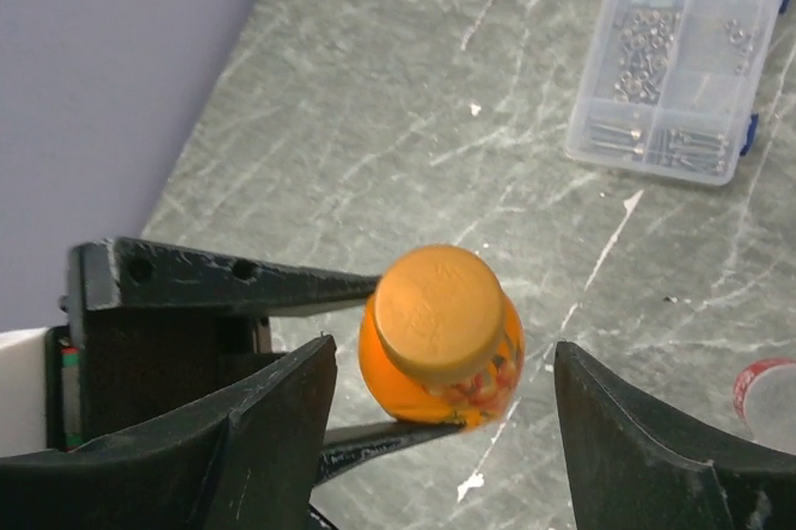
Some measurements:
If the photo were cut vertically halfway between the red cap at [739, 399] and the orange cap at [436, 307], would the orange cap at [436, 307] be on the right or left piece?
=> Left
Scanning the image column by column from left to right, which do you reach first, the orange cap at [436, 307] or the red cap at [739, 399]?
=> The orange cap
